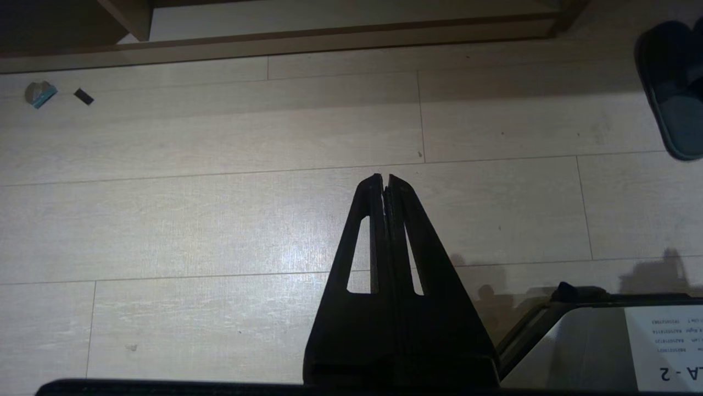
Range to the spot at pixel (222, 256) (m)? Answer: Around 0.671 m.
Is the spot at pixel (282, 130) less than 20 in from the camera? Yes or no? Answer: No.
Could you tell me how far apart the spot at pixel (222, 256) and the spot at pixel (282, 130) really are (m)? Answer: I get 0.269 m.
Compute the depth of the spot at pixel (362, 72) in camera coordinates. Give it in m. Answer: About 0.728 m from the camera.
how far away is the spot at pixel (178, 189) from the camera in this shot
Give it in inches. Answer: I'd estimate 27.6 in.
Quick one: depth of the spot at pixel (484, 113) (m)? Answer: It's 0.699 m away.
